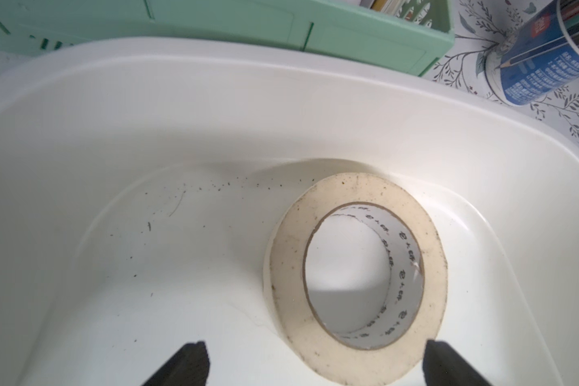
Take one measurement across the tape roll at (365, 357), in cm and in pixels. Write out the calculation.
Actual size ≈ 11.6 cm
Edge pixels: (288, 344), (428, 216)
Size in the image = √((428 − 288)² + (344 − 216)²) = 190 px
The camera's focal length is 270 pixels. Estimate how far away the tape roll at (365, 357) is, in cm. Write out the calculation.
Distance = focal length × actual size / size in the image = 270 × 11.6 / 190 = 16.5 cm
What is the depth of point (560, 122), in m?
0.313
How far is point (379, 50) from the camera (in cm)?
16.1
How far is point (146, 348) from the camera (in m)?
0.154
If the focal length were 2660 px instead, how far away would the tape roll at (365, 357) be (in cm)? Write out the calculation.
Distance = focal length × actual size / size in the image = 2660 × 11.6 / 190 = 162.4 cm
